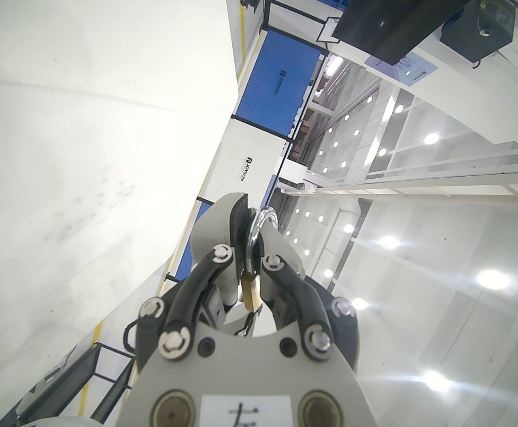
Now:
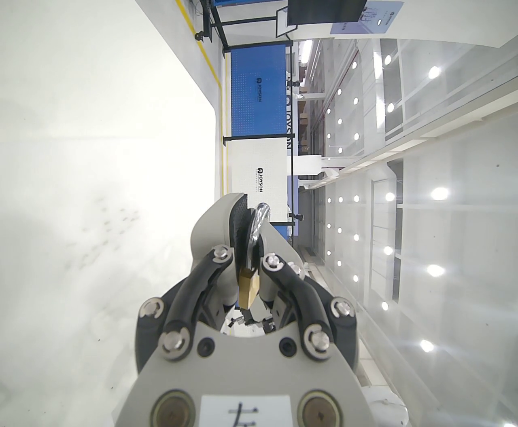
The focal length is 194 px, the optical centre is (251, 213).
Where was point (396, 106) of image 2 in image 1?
[387, 153]
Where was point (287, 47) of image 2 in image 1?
[321, 55]
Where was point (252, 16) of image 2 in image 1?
[302, 8]
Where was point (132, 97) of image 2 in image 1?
[175, 66]
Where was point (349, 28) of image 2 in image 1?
[382, 67]
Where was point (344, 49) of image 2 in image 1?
[367, 81]
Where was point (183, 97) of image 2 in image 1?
[218, 77]
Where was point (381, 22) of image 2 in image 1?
[409, 74]
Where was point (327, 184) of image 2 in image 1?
[301, 195]
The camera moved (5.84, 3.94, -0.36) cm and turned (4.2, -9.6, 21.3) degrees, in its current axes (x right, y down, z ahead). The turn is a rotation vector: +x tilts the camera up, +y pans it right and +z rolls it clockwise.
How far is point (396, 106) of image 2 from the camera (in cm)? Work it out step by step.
In image 1: (387, 153)
Lens distortion: too large to triangulate
Depth by eye: about 515.4 cm
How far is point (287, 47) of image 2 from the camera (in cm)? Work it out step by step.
In image 1: (321, 55)
Lens distortion: too large to triangulate
Depth by eye: about 325.0 cm
